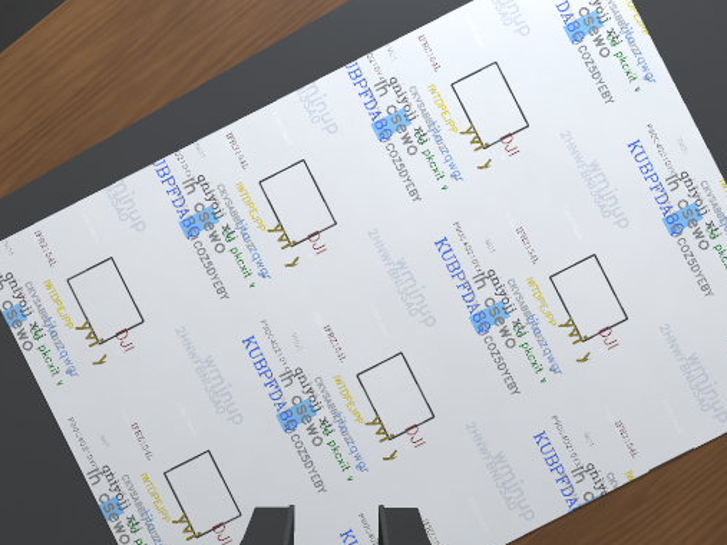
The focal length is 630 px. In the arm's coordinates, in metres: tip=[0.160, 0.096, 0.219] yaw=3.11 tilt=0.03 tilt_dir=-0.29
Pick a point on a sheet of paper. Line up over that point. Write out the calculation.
Sheet of paper: pixel (410, 291)
Spot straight below the gripper: (349, 376)
Error right in the image ≈ 0.026 m
Error up in the image ≈ 0.036 m
Image right, in the arm's axes = (cos(yaw), sin(yaw)) = (cos(3.11), sin(3.11)) = (-1.000, 0.032)
Image up, in the arm's axes = (-sin(yaw), cos(yaw)) = (-0.032, -1.000)
Move = error right * image right + error up * image up = 0.026 * (-1.000, 0.032) + 0.036 * (-0.032, -1.000) = (-0.027, -0.035) m
New position = tip + move = (0.160, 0.096) + (-0.027, -0.035) = (0.133, 0.061) m
Distance to move = sqrt((-0.027)^2 + (-0.035)^2) = 0.044 m
Lined up before the move (within 0.02 m)? 0.044 >= 0.02, so no
